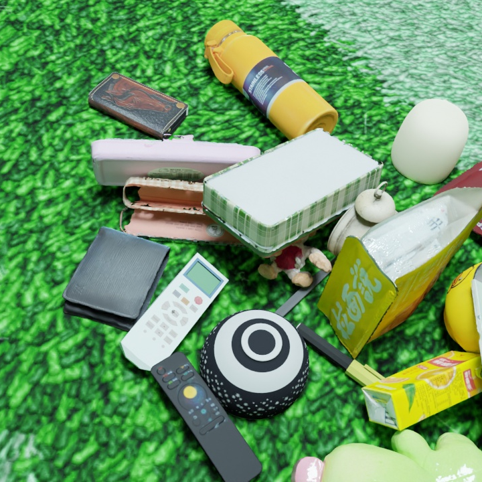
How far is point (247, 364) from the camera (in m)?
0.63
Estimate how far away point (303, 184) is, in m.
0.70
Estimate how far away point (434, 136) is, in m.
0.84
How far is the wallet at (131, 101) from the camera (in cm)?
86.3
